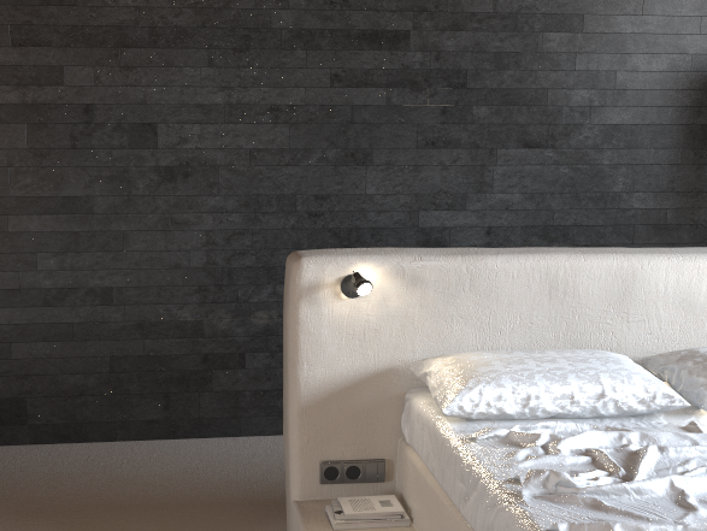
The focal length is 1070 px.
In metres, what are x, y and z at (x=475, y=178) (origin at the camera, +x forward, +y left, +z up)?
(5.39, -0.60, 0.43)

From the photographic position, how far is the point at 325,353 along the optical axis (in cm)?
385

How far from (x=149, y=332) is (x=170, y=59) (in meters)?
1.31

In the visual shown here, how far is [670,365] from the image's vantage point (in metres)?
3.92

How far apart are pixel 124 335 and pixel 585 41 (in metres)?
2.68

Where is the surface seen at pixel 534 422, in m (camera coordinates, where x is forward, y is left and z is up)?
(3.52, -0.59, -0.51)

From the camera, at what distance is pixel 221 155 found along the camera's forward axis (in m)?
5.11

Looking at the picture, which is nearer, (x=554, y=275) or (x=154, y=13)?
(x=554, y=275)

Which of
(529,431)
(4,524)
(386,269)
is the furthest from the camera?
(4,524)

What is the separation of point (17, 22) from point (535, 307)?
2674 millimetres

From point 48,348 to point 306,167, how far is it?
60.0 inches

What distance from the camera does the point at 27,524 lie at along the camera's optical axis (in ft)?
13.5

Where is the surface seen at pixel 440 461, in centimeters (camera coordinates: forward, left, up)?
(342, -28, -63)

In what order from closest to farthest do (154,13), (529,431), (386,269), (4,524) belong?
(529,431) → (386,269) → (4,524) → (154,13)

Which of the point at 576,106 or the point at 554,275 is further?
the point at 576,106

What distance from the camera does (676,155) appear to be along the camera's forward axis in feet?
18.3

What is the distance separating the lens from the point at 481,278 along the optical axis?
392 centimetres

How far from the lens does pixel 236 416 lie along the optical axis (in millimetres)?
5309

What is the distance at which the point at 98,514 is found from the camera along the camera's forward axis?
4.25 m

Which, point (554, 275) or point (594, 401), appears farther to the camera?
point (554, 275)

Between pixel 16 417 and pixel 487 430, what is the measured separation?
2.73m

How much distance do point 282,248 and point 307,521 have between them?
1.83 m

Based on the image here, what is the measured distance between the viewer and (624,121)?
18.1 ft
